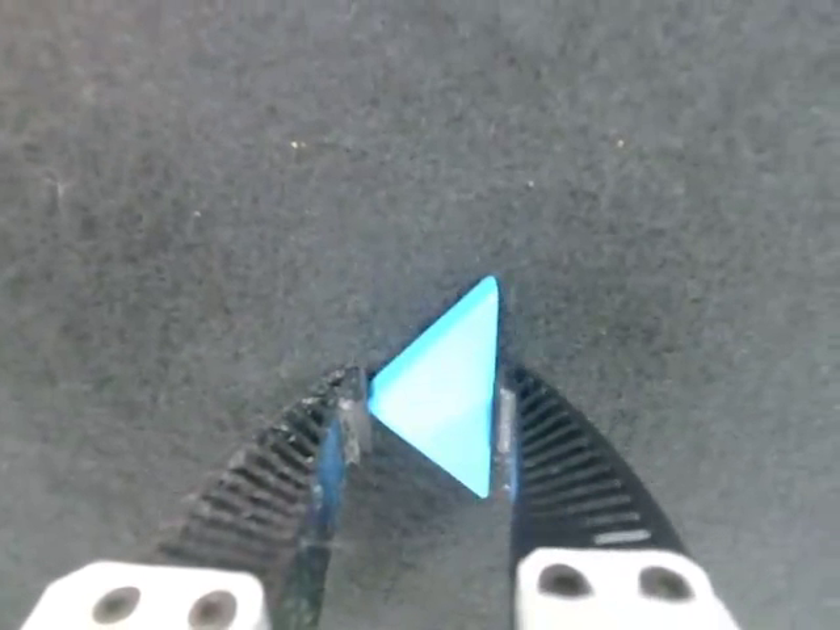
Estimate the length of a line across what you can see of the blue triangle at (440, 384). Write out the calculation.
True span ≈ 2.4 cm
Edge pixels: (373, 381), (493, 387)
Span in the image = √((493 - 373)² + (387 - 381)²) = 120 px
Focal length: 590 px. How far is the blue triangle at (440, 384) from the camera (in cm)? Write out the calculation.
Depth = focal length × true span / span in the image = 590 × 2.4 / 120 = 11.8 cm
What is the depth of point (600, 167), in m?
0.10
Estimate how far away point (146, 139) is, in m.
0.10
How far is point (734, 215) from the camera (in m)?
0.11
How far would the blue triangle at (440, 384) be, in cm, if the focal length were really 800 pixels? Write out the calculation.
Depth = focal length × true span / span in the image = 800 × 2.4 / 120 = 16.0 cm
